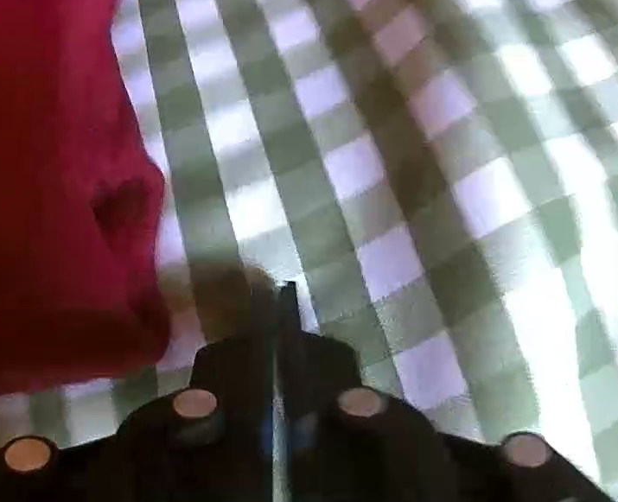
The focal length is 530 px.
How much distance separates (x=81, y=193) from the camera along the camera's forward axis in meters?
0.151

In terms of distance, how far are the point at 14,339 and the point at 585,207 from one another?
0.168 metres

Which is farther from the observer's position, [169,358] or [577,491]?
[169,358]

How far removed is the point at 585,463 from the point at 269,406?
0.284 feet

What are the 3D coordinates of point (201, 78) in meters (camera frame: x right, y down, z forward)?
(-0.036, -0.059, 0.170)

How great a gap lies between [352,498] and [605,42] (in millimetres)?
162

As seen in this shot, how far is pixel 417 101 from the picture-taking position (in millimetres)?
143

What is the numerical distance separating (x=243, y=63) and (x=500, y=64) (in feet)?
0.279

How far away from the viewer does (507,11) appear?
14.8 centimetres

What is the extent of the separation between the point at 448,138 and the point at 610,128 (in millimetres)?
57

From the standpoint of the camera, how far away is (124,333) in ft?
0.454

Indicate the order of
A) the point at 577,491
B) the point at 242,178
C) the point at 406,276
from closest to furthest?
the point at 577,491 < the point at 406,276 < the point at 242,178

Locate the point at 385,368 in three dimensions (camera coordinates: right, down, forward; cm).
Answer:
(1.9, 2.9, 12.8)

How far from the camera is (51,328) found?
13.8cm

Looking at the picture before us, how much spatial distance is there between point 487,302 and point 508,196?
0.091ft

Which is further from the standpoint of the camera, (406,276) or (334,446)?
(406,276)

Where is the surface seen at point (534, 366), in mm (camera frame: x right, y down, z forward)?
(55, 30, 119)

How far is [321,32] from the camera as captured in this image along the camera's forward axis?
0.549ft

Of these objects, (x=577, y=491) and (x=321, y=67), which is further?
(x=321, y=67)

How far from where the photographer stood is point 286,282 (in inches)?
5.48

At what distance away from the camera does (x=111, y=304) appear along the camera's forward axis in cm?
14.1

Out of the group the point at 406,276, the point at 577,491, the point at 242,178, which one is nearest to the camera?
the point at 577,491

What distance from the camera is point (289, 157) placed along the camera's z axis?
6.04 inches
